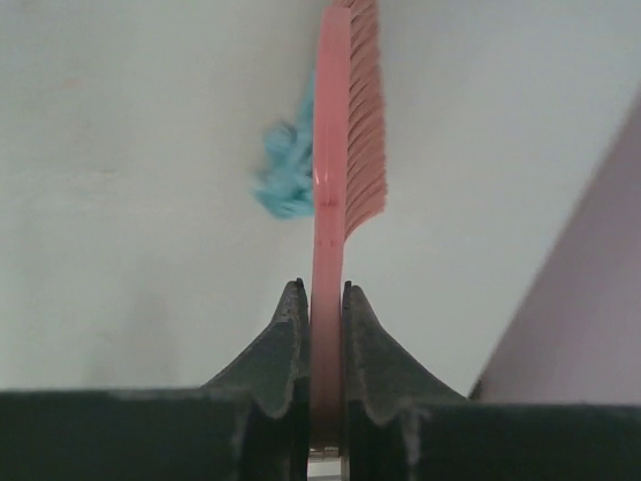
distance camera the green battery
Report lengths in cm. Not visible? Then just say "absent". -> absent
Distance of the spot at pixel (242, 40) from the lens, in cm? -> 22.5
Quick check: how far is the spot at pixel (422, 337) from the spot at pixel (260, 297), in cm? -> 13.1
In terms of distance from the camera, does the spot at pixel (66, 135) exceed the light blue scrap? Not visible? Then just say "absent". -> No.
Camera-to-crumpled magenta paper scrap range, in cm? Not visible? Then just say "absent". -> absent
